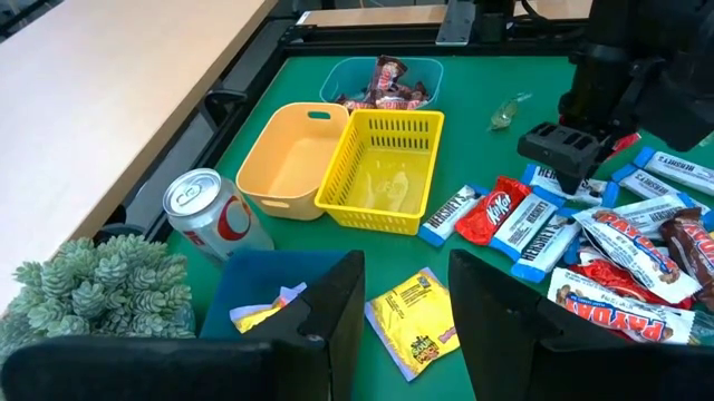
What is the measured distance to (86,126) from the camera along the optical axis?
0.61 m

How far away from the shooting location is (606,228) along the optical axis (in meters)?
0.32

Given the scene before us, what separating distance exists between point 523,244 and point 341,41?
490 millimetres

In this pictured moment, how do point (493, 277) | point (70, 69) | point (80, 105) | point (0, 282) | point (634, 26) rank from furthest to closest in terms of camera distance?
1. point (70, 69)
2. point (80, 105)
3. point (0, 282)
4. point (634, 26)
5. point (493, 277)

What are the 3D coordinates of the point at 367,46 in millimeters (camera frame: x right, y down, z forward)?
(13, -273, 620)

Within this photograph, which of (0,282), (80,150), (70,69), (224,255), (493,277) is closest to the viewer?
(493,277)

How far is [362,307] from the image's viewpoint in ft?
0.31

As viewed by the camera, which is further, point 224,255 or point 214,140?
point 214,140

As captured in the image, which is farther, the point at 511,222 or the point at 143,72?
the point at 143,72

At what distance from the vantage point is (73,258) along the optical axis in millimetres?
280

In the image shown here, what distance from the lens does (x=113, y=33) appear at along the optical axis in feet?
2.77

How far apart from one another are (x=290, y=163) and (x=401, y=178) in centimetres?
15.5

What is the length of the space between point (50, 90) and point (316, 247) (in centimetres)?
71.1

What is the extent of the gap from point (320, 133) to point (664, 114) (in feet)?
1.20

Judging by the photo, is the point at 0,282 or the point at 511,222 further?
the point at 0,282

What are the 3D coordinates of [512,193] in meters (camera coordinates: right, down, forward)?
(0.165, -0.012, 0.389)

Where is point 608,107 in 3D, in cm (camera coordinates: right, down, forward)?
(20.4, -8.0, 29.4)

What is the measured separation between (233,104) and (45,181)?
0.993ft

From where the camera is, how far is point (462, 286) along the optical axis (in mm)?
89

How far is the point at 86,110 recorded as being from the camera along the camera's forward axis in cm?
64.5

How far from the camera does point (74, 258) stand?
28.0 cm

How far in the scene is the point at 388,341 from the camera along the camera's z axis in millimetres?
320

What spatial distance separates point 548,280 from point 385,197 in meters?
0.19
